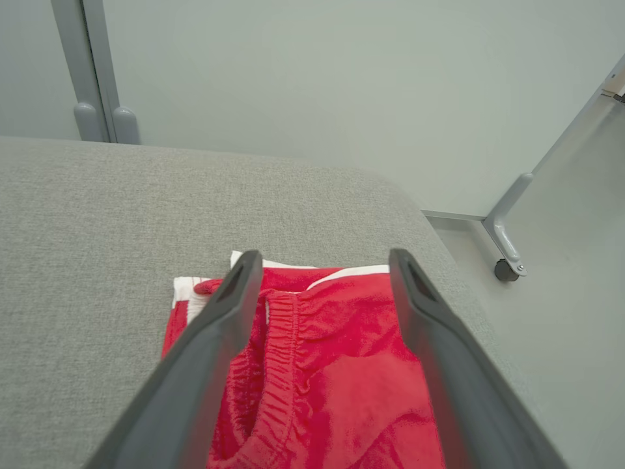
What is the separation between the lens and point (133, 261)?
22.5 cm

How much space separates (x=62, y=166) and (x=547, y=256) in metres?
1.147

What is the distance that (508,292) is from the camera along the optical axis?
858mm

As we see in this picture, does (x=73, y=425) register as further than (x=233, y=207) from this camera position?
No

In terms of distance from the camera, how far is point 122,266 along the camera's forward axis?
0.722 ft

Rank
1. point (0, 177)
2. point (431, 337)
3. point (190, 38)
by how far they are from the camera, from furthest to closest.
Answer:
point (190, 38)
point (0, 177)
point (431, 337)

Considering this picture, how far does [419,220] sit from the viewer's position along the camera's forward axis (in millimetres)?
375

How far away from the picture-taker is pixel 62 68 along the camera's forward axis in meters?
0.531

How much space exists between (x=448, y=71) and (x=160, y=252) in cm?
64.3

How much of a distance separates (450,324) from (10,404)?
0.684 ft

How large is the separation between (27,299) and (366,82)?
0.620 m

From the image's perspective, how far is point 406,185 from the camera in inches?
32.99

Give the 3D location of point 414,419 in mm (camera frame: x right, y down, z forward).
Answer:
(52, 95, 164)

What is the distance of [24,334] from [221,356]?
176mm

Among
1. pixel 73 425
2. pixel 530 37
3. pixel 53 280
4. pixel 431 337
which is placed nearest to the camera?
pixel 431 337

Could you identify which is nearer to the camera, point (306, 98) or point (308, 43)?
point (308, 43)

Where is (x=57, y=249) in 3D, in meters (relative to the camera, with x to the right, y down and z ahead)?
(-0.176, 0.011, 0.217)

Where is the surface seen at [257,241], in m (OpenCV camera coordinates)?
(-0.046, 0.006, 0.269)

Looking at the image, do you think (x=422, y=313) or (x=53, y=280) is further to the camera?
(x=53, y=280)

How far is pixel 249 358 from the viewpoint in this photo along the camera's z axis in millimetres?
170

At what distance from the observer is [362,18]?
1.792 feet

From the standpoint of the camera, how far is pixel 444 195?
88.1cm

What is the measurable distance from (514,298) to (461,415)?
934 millimetres
